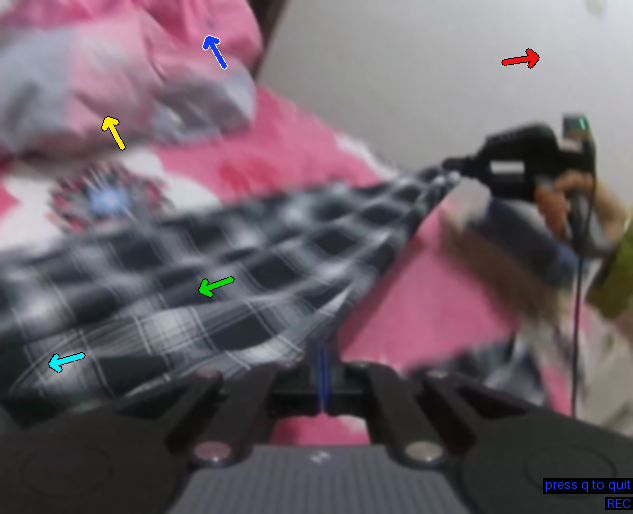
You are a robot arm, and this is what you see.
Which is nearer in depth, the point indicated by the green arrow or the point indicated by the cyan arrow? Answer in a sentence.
The nearer one is the point indicated by the cyan arrow.
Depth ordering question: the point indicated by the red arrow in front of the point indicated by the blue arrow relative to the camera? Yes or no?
no
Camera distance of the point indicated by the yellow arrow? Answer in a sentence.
That's 30.5 cm.
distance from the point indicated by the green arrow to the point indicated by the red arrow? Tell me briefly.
139.4 cm or so.
